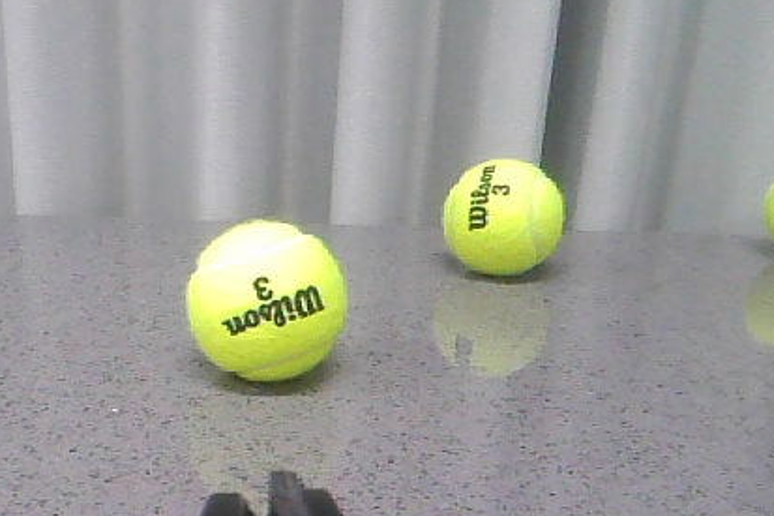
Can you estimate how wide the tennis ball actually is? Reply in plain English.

The true width of the tennis ball is 0.067m.

